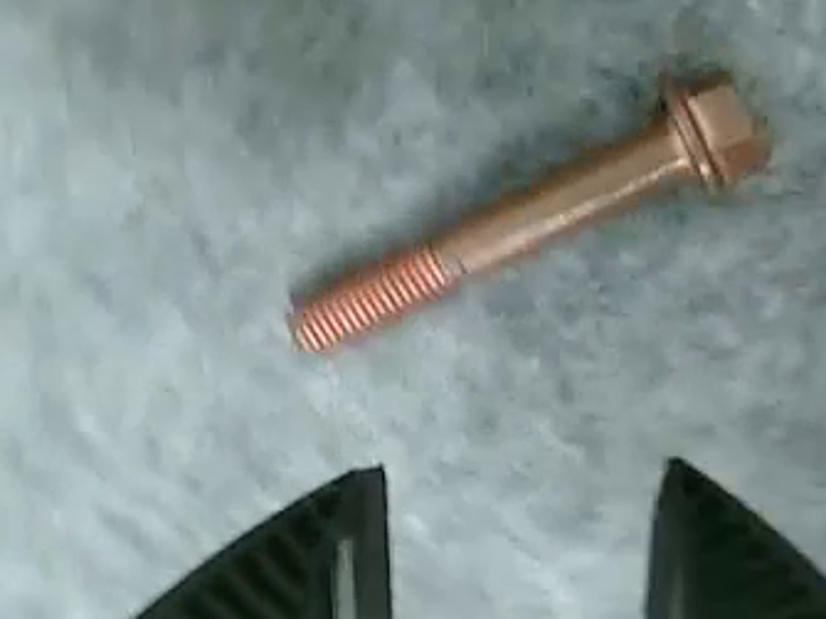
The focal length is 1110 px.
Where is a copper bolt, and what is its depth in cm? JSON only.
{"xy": [703, 139], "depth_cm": 15.1}
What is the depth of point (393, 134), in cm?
16.9
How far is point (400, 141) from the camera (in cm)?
16.9
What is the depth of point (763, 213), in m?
0.171
